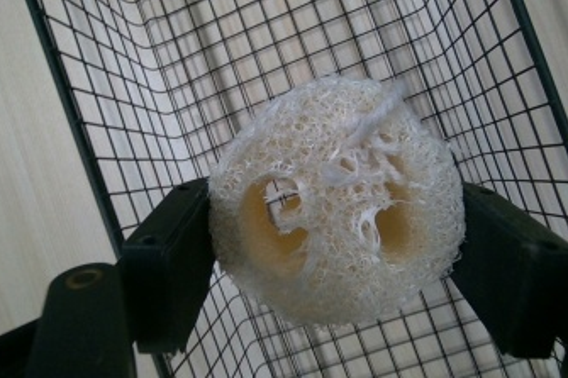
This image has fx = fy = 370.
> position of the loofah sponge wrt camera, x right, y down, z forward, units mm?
(9, 10, 80)
